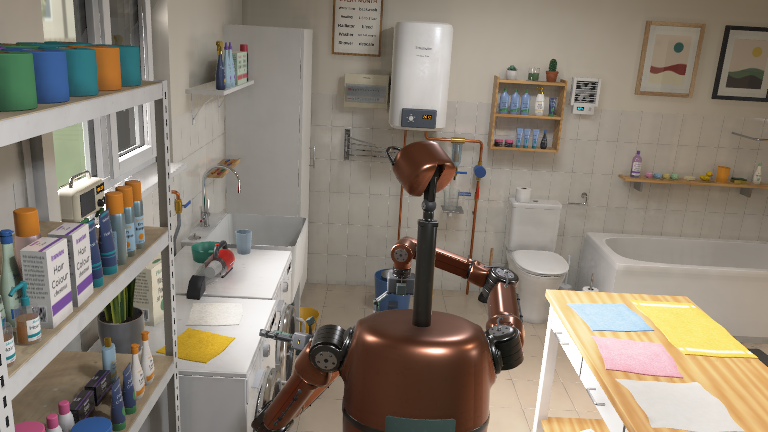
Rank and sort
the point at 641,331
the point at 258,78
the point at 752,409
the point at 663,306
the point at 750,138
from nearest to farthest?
the point at 752,409
the point at 641,331
the point at 663,306
the point at 258,78
the point at 750,138

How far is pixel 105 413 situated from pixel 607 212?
4.107 metres

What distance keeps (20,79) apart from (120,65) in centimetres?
48.8

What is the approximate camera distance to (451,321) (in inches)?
69.82

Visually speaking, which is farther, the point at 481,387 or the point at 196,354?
the point at 196,354

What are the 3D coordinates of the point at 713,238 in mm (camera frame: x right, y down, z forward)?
(2581, 176, 4987)

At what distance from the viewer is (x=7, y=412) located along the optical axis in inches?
41.77

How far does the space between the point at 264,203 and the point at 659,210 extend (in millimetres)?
3003

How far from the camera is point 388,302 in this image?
14.880 feet

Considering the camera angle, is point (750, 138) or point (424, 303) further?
point (750, 138)

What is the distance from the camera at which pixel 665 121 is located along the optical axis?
473.1 centimetres

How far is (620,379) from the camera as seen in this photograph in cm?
218.7

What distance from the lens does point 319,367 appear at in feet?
5.754

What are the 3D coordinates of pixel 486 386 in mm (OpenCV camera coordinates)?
(270, 450, 1679)

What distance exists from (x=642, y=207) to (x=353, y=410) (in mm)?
3898

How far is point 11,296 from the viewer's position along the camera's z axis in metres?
1.122

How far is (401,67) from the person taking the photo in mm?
4274

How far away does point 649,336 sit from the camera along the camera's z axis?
2.527m

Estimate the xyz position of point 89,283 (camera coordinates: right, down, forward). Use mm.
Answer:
(-642, 147, 1387)

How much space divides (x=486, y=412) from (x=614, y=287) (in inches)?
115.94

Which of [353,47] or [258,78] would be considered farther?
[353,47]

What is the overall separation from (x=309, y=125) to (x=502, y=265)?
1866mm

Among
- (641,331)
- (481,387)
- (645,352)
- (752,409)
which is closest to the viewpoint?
(481,387)
